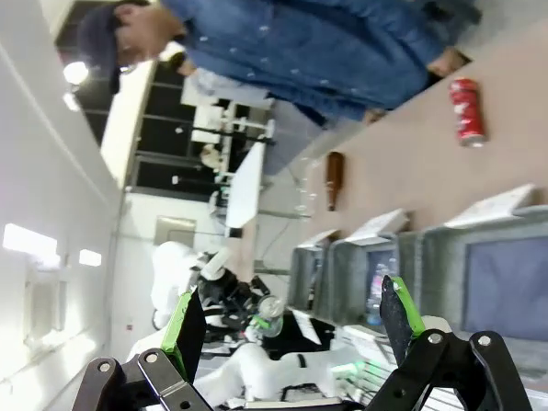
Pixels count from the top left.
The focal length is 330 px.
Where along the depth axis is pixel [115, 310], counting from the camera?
542.0 cm from the camera.
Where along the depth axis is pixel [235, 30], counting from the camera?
68.3 cm from the camera.
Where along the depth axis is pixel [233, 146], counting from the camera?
576.6 cm from the camera.
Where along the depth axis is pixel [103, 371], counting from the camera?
8.7 cm from the camera.
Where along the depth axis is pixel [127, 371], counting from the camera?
9.5 cm from the camera.
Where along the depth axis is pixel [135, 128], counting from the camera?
609.3 cm from the camera.
